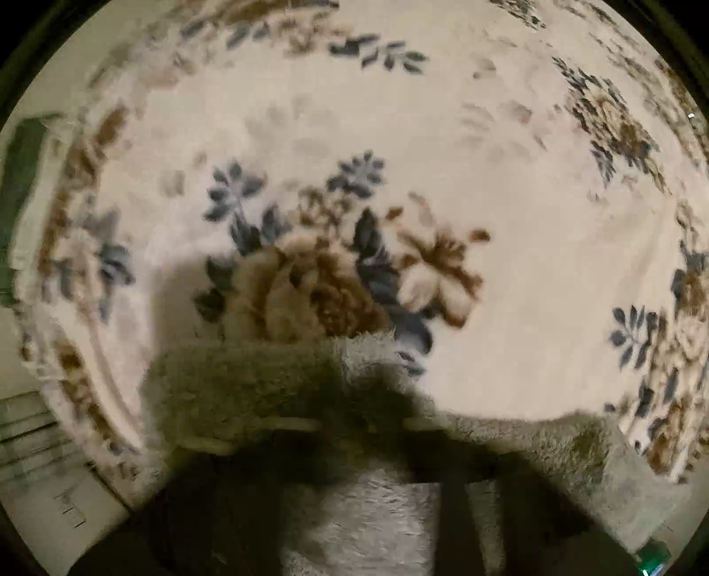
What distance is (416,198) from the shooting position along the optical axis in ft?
0.511

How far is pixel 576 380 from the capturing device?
5.72 inches

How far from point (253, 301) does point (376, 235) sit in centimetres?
8.5

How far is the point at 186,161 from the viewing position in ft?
0.507

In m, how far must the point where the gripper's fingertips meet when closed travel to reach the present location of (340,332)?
0.031

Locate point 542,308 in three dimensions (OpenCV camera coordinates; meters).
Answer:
(0.125, 0.006, 0.151)

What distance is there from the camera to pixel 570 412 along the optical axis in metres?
0.142

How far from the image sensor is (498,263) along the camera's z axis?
0.154m

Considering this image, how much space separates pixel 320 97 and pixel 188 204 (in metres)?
0.121

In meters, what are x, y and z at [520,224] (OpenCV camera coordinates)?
(0.110, -0.050, 0.153)

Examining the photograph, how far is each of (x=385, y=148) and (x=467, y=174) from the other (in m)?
0.056

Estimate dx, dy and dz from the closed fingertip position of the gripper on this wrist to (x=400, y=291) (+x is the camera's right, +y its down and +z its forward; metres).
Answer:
(0.026, -0.040, 0.027)

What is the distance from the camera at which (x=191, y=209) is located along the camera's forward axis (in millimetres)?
160

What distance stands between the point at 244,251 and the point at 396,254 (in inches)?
3.77

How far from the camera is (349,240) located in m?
0.159

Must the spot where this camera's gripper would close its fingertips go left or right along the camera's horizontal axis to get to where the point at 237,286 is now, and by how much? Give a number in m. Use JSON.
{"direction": "left", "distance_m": 0.075}

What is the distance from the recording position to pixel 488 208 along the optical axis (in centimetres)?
15.4

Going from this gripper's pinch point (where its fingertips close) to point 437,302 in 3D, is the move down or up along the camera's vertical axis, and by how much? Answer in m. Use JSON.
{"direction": "up", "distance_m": 0.033}

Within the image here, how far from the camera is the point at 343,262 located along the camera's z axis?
15.9 cm

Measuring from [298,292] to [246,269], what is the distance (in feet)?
0.127

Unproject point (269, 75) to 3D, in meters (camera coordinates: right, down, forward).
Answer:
(-0.070, -0.181, 0.154)

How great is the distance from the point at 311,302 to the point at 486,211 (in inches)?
4.91
